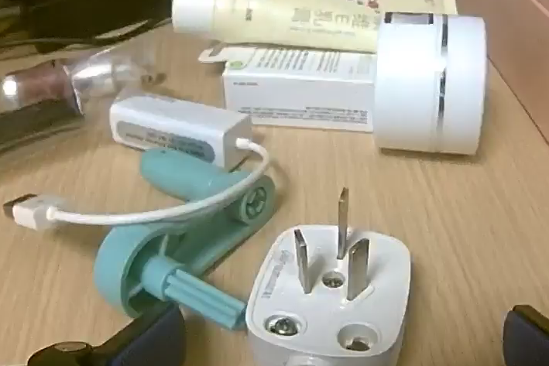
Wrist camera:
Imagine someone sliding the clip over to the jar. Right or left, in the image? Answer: right
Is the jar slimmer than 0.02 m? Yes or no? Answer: No.
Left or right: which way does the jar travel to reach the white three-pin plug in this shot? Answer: left
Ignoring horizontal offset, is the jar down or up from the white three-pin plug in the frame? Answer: up
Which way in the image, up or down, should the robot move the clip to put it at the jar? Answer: up
